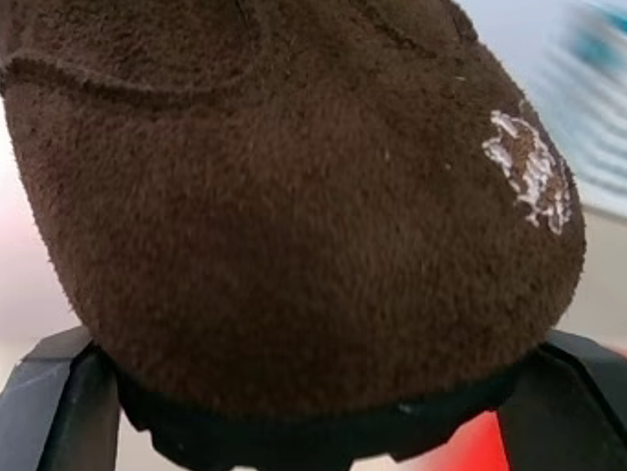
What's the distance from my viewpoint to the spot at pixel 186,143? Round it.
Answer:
approximately 8 cm
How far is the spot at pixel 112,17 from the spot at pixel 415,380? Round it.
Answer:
approximately 5 cm
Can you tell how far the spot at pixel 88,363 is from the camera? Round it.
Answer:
approximately 8 cm
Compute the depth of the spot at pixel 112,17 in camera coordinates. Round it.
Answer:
approximately 9 cm
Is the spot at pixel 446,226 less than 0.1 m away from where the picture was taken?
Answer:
yep
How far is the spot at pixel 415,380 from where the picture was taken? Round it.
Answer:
approximately 7 cm
